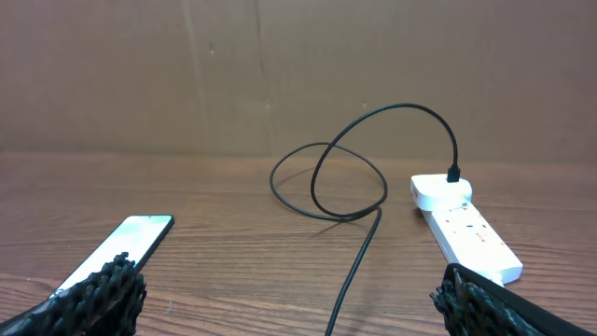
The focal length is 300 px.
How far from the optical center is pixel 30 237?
432 mm

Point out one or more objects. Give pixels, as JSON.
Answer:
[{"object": "cable", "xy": [359, 257]}]

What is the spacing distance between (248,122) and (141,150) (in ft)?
0.944

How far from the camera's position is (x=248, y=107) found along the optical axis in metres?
0.624

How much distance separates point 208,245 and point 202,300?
88mm

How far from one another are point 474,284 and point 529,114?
1.978ft

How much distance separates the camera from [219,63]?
59.5 cm

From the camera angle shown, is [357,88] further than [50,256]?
Yes

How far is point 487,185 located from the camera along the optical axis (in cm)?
49.8

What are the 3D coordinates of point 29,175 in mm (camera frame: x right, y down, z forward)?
(-568, 18, 638)

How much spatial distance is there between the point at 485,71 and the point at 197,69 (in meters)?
0.537

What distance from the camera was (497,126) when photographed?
55.6 centimetres

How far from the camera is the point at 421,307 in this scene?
295mm

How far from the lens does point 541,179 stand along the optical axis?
1.652ft

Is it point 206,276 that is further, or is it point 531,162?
point 531,162

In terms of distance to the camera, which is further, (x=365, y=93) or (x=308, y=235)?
(x=365, y=93)

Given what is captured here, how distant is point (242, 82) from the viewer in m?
0.604

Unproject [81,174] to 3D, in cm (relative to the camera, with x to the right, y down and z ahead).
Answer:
(-44.9, 1.6, 62.9)
